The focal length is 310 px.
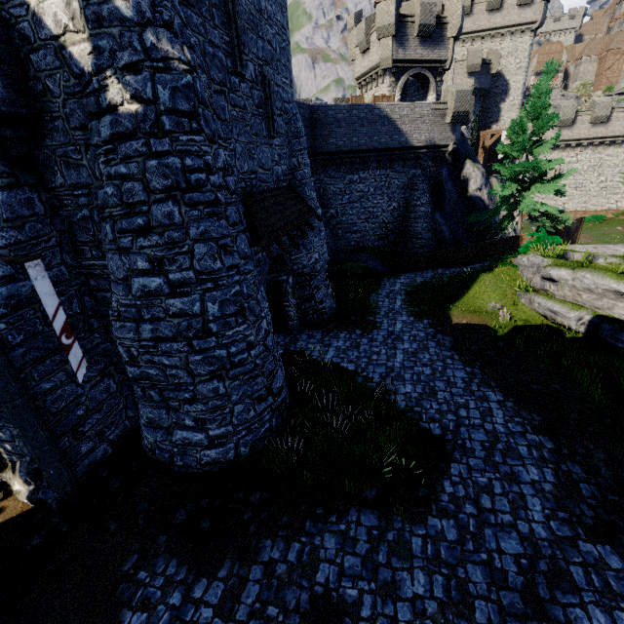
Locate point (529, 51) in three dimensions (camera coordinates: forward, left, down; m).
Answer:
(35.47, -24.77, -29.65)

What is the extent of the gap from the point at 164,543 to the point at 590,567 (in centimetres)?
836

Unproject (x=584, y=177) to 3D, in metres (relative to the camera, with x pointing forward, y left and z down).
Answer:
(34.28, -29.94, -14.73)

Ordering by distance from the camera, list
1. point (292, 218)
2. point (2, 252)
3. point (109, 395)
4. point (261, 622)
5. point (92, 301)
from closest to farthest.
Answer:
1. point (261, 622)
2. point (2, 252)
3. point (92, 301)
4. point (109, 395)
5. point (292, 218)

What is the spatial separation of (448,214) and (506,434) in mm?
18877

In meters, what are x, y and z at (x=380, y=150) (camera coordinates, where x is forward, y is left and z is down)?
(21.00, -4.63, -10.86)

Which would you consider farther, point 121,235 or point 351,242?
point 351,242

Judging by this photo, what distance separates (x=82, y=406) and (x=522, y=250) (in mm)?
19665

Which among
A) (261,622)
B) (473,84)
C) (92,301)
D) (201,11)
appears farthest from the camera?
(473,84)

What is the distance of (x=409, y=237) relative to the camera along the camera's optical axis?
78.3 feet

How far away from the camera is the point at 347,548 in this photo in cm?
637

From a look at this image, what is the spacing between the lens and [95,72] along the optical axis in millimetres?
5750

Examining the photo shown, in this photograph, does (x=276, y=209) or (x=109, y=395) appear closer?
(x=109, y=395)

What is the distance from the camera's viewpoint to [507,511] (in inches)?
266

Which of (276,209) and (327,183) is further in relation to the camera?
(327,183)

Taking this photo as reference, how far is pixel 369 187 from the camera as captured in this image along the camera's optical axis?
22203 millimetres

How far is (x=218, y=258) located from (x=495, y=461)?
840 cm

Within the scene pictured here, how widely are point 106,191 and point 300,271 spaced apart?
899 centimetres

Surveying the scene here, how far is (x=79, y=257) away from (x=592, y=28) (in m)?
121

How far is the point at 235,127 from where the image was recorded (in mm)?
8734

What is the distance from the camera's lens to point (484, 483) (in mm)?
7367

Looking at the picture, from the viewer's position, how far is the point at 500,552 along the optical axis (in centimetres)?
612

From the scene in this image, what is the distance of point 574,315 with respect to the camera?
479 inches
